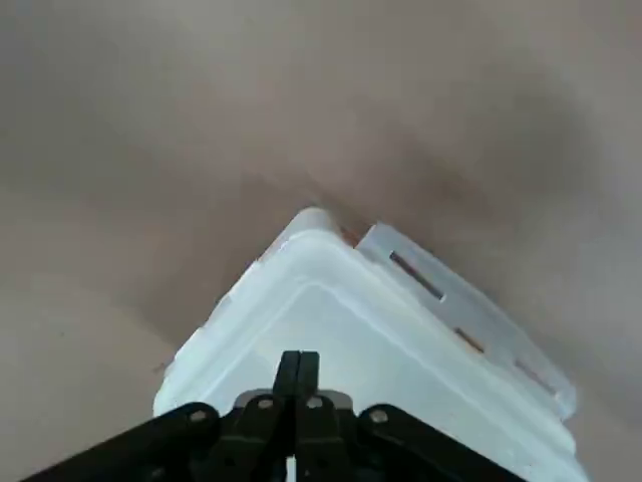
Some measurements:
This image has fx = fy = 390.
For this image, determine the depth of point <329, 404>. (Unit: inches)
4.2 in
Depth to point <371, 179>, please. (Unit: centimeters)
29.3 cm
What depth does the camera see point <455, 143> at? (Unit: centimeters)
28.6 cm
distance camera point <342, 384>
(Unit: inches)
7.4 in
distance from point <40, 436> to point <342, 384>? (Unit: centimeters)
33.7 cm
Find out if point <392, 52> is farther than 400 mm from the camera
No
